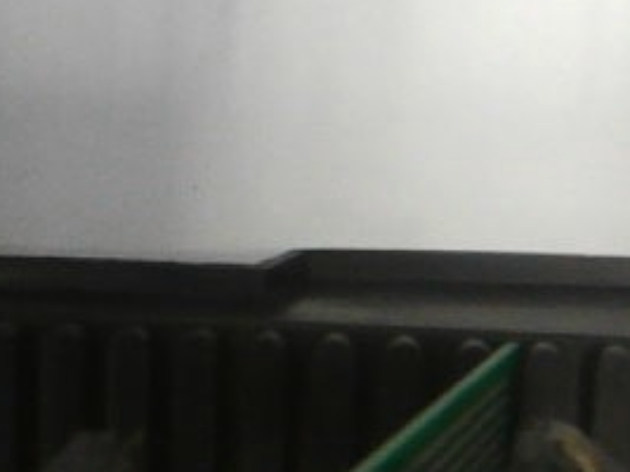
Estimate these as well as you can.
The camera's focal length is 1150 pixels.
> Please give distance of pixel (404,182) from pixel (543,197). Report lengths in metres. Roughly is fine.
0.02 m
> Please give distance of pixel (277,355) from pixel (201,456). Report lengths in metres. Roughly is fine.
0.02 m
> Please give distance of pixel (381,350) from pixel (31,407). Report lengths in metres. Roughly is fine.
0.05 m
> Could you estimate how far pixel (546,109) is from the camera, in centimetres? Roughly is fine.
19 cm
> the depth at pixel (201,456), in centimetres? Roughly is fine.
16 cm
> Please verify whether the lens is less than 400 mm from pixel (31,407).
yes
